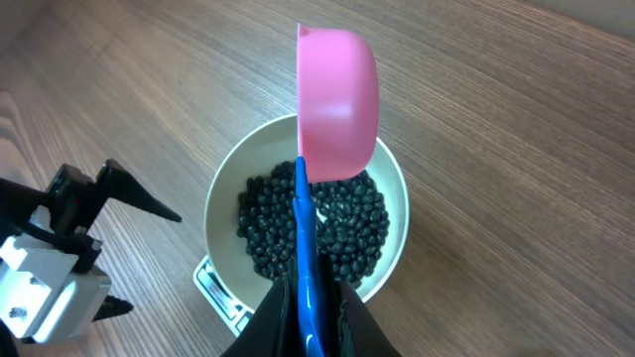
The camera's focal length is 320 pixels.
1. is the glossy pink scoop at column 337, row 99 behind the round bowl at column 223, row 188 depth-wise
no
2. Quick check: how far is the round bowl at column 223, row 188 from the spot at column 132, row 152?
approx 25.9 cm
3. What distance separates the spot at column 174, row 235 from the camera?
40.2 cm, roughly.
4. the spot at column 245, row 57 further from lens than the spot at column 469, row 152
yes
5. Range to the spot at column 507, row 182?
Roughly 30.4 cm from the viewpoint.
